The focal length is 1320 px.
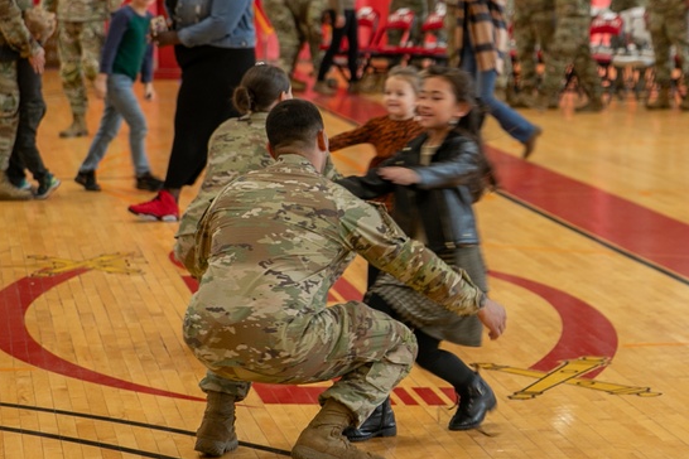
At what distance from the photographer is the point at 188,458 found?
3.90 meters

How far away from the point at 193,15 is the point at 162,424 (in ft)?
10.0

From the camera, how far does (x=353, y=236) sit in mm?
3503

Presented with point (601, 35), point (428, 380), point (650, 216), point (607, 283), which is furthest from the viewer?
point (601, 35)

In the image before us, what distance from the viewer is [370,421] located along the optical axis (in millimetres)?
4104

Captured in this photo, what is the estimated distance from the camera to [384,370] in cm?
376

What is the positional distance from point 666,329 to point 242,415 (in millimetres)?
1959

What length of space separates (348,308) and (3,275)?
9.59 ft

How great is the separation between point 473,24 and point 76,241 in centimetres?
453

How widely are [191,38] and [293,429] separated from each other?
3.01 metres

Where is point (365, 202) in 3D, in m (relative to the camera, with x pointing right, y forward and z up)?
(0.06, 3.61, 0.07)

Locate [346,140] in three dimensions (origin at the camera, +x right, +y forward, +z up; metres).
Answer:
(0.01, 4.49, 0.30)

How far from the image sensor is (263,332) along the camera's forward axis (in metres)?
3.47

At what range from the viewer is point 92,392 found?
451cm

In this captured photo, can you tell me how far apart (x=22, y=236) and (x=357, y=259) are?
5.91 ft

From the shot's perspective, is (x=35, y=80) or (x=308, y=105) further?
(x=35, y=80)

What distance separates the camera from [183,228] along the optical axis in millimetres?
4189

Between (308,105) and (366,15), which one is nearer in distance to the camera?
(308,105)

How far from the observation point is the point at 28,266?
633cm

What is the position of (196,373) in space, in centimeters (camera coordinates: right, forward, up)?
(-53, 478, -52)

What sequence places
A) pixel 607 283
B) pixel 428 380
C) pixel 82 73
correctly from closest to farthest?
pixel 428 380, pixel 607 283, pixel 82 73

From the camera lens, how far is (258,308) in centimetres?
346

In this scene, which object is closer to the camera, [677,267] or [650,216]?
[677,267]
